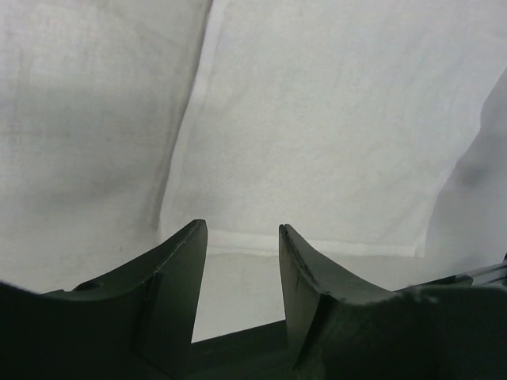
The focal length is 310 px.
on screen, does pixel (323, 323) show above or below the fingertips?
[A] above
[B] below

[B]

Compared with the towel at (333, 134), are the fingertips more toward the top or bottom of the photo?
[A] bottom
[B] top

[A]

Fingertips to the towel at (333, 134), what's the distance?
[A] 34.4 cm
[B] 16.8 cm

[B]

